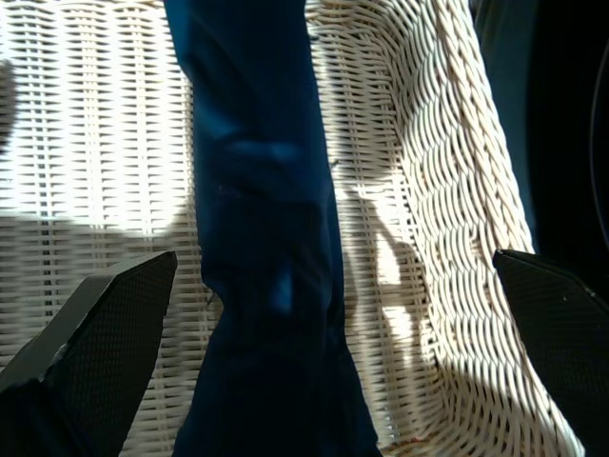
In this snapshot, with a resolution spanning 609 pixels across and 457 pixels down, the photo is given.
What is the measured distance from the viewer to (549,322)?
0.267 feet

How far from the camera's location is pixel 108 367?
2.89 inches

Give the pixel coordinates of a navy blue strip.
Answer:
(266, 238)

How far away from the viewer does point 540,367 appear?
3.37 inches

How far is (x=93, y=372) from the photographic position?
0.226 feet

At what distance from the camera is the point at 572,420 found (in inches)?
3.06

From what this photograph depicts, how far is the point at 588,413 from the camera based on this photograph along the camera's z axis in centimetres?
7.5

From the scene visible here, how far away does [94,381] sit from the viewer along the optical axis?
0.07 m

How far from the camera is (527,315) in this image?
8.9 centimetres
